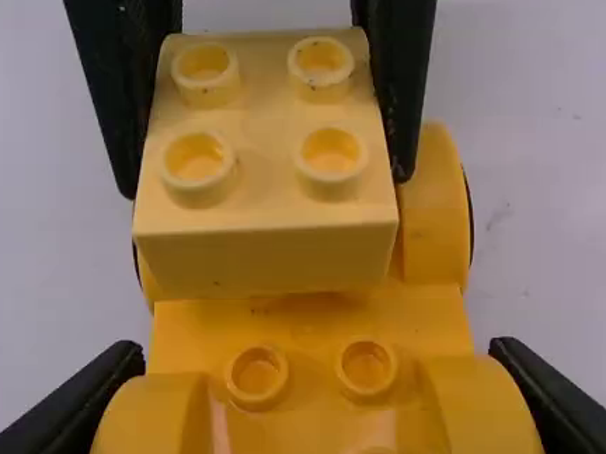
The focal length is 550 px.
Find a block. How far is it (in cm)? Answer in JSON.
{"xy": [265, 195], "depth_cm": 7.1}
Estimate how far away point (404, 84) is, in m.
0.08
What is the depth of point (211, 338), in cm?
9.1
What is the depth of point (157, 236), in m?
0.07
